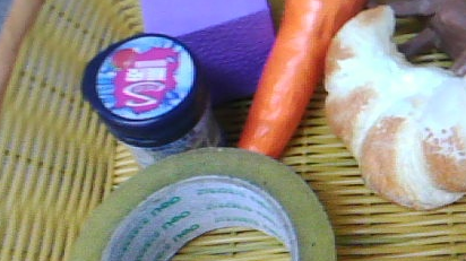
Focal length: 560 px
Prompt: Of the left or right border of the picture, which does the croissant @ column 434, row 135 sit nearer to?
1) right
2) left
Response: 1) right

Prompt: Should the camera swing left or right to bring the dark-lidded jar toward the centre of the view?
1) left
2) right
Response: 1) left

Prompt: Counting objects from the left edge of the photo, would the dark-lidded jar be counted before the croissant?
1) no
2) yes
Response: 2) yes

Prompt: Viewing this photo on a small screen that starts at the top and scrolls down, which of the tape or the croissant comes into view last?
1) the croissant
2) the tape
Response: 2) the tape

